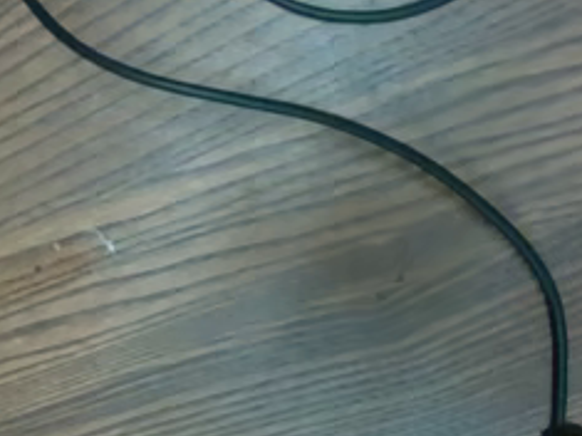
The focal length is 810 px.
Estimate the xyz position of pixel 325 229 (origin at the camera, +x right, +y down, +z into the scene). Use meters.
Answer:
(0.012, 0.004, 0.318)

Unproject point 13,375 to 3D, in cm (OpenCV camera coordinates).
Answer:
(-11.7, 6.7, 33.0)

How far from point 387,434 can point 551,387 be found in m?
0.062

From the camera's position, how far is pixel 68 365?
328 millimetres

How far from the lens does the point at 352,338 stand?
32.1 cm

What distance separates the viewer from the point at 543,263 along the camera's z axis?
0.314 metres

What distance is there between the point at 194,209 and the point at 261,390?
7.6cm

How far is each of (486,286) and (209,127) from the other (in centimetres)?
12.1

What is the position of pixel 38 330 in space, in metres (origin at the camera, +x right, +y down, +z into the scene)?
(-0.106, 0.047, 0.328)

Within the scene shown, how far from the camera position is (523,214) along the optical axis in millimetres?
313

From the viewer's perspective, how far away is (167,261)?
32.2 centimetres

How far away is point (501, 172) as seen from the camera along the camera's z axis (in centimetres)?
31.2

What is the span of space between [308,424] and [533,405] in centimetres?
8.4

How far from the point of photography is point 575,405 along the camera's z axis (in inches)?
12.54

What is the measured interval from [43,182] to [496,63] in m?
0.183

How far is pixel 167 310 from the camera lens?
1.063 ft

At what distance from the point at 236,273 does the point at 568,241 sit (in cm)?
12.3

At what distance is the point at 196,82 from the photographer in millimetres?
315
